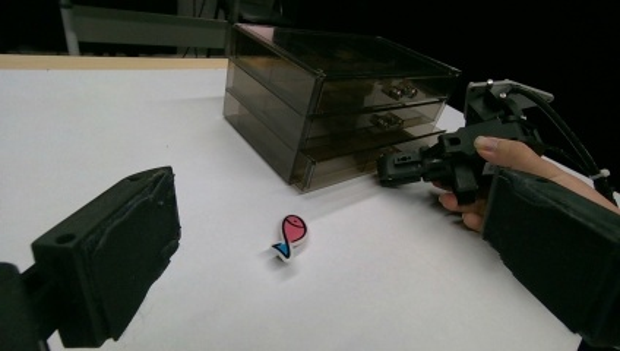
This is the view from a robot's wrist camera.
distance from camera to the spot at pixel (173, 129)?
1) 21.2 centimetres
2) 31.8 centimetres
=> 2) 31.8 centimetres
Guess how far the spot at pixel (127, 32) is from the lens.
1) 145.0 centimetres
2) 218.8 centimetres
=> 1) 145.0 centimetres
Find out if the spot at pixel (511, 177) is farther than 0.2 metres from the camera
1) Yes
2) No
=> 2) No
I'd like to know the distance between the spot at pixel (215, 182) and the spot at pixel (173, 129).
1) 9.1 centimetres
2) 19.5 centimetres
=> 1) 9.1 centimetres
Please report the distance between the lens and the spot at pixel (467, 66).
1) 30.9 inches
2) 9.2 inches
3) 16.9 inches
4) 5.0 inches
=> 1) 30.9 inches
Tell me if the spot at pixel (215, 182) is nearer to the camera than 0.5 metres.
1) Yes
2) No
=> 1) Yes
